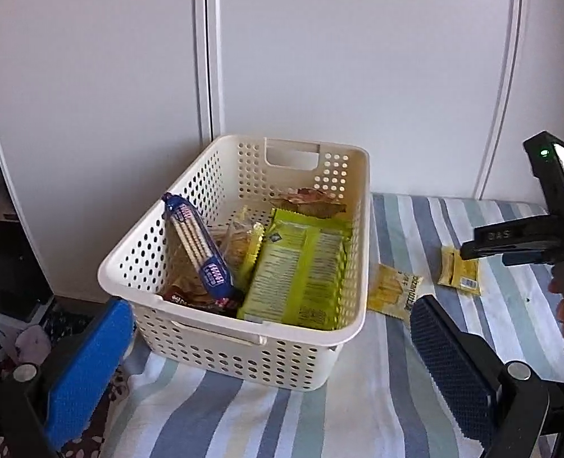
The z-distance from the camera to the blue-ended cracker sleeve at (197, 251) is 28.2 cm.
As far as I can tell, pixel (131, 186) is 51.4 cm from the camera.
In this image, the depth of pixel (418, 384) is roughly 26.6 cm.
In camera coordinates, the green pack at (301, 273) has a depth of 26.9 cm.
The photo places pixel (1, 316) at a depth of 64.8 cm.
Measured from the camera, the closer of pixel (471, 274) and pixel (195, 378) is pixel (195, 378).
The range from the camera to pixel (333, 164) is 42.1 cm.
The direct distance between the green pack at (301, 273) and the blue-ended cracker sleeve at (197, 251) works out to 8.8 cm.
